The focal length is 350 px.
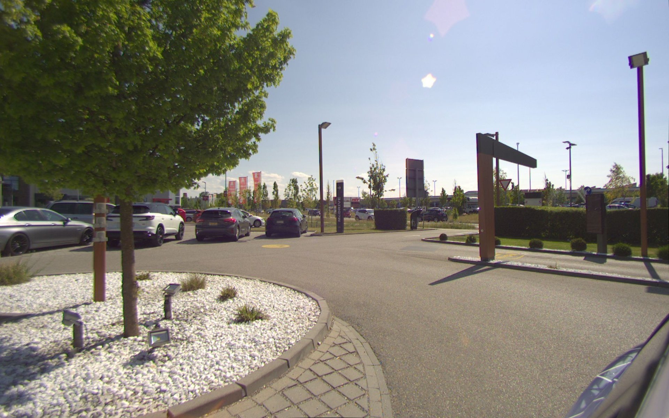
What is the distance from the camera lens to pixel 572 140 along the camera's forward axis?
2894 cm

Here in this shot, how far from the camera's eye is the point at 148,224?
12.4 m

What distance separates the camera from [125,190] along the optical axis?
3.23 m

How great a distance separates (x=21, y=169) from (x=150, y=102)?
0.98m

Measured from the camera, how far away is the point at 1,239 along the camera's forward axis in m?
9.88

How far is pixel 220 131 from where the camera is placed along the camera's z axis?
344 centimetres

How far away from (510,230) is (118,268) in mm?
17313

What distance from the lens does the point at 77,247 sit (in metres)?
12.6

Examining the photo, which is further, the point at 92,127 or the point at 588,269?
the point at 588,269

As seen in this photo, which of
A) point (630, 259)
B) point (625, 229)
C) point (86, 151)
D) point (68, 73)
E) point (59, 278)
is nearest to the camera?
point (68, 73)

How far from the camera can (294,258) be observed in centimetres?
978

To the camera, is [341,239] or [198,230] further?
[341,239]

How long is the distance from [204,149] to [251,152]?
0.52 metres

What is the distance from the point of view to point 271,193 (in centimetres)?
6479

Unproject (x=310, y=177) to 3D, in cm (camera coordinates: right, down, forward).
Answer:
(-185, -249, 3280)

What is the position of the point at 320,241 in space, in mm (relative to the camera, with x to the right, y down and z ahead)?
(-434, 1515, 15085)

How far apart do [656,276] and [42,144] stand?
10880 mm

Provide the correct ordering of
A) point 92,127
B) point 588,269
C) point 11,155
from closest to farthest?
point 11,155 < point 92,127 < point 588,269

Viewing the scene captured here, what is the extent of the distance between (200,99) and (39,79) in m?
1.13

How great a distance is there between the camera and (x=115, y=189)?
3.12m

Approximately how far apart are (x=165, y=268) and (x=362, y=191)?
67947mm

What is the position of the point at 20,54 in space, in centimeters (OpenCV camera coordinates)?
(-190, -89, 212)

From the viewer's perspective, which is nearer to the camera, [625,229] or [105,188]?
[105,188]
